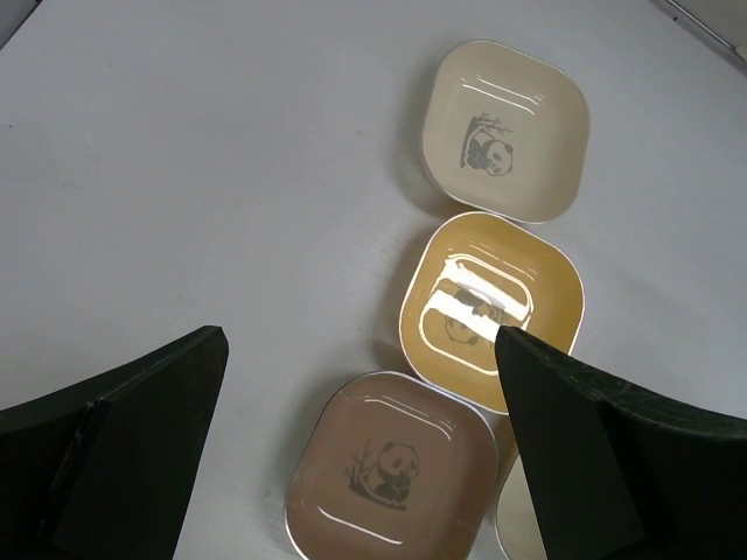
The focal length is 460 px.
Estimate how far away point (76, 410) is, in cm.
8.1
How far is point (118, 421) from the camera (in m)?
0.089
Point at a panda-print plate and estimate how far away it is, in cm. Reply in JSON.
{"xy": [392, 483], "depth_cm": 35.4}
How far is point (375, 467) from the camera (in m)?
0.352
